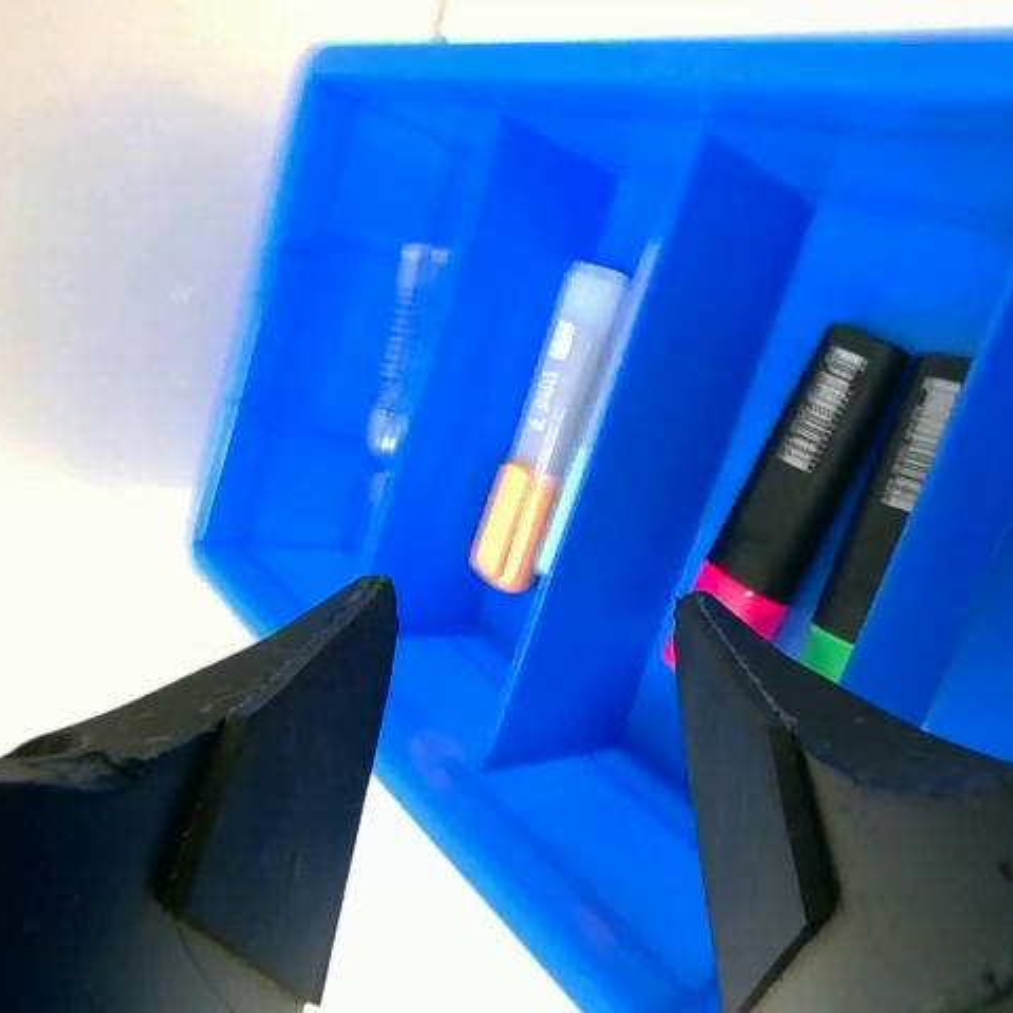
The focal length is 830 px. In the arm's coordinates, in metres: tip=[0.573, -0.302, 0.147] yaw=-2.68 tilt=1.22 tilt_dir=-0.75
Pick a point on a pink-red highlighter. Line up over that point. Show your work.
Pink-red highlighter: pixel (767, 543)
Where the gripper would land: (800, 629)
Offset right in the picture ≈ -0.006 m
Offset up in the picture ≈ 0.023 m
Picture right, in the arm's axes = (cos(yaw), sin(yaw)) = (cos(-2.68), sin(-2.68)) = (-0.895, -0.445)
Picture up, in the arm's axes = (-sin(yaw), cos(yaw)) = (0.445, -0.895)
Move = offset right × picture right + offset up × picture up = -0.006 × (-0.895, -0.445) + 0.023 × (0.445, -0.895) = (0.016, -0.018) m
Target = tip + move = (0.573, -0.302) + (0.016, -0.018) = (0.589, -0.320) m
Length of the move = √(0.016² + (-0.018)²) = 0.024 m
Lined up already (within 0.02 m)? 0.024 ≥ 0.02, so no
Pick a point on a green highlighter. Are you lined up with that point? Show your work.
Green highlighter: pixel (904, 465)
Where the gripper would land: (800, 629)
Offset right in the picture ≈ 0.031 m
Offset up in the picture ≈ 0.038 m
Picture right, in the arm's axes = (cos(yaw), sin(yaw)) = (cos(-2.68), sin(-2.68)) = (-0.895, -0.445)
Picture up, in the arm's axes = (-sin(yaw), cos(yaw)) = (0.445, -0.895)
Move = offset right × picture right + offset up × picture up = 0.031 × (-0.895, -0.445) + 0.038 × (0.445, -0.895) = (-0.011, -0.048) m
Target = tip + move = (0.573, -0.302) + (-0.011, -0.048) = (0.562, -0.350) m
Length of the move = √((-0.011)² + (-0.048)²) = 0.049 m
Lined up (within 0.02 m)? 0.049 ≥ 0.02, so no
